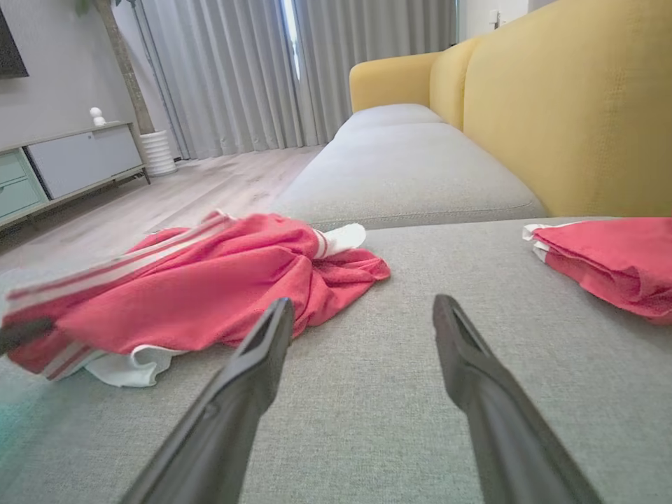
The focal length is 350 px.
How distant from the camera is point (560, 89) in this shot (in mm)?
595

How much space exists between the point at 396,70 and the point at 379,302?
265.6 cm

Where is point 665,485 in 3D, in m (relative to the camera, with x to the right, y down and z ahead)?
(0.155, 0.110, 0.137)

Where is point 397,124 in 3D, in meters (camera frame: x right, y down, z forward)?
(0.272, -0.558, 1.553)

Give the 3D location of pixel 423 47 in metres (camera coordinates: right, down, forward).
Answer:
(0.807, -1.866, 3.236)

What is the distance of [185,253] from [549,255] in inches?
12.57

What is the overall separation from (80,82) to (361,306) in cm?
349.4

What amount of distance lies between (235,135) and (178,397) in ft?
12.854

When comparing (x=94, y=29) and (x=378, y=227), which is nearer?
(x=378, y=227)

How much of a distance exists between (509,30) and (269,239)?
1.048 meters

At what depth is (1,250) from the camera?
1921 mm

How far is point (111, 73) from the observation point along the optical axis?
3132mm

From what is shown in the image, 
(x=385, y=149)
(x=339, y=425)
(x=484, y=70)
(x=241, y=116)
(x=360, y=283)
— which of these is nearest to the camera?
(x=339, y=425)

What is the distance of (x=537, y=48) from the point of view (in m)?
0.704

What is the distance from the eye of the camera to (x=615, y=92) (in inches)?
18.61

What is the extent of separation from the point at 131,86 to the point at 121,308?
3516 millimetres

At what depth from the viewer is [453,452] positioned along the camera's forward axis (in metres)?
0.171

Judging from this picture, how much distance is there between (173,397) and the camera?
232 millimetres

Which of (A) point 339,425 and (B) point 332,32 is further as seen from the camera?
(B) point 332,32

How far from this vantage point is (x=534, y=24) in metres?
0.760

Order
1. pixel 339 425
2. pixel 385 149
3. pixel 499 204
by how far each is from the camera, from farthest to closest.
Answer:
pixel 385 149
pixel 499 204
pixel 339 425

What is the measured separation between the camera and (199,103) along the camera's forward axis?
3717 mm
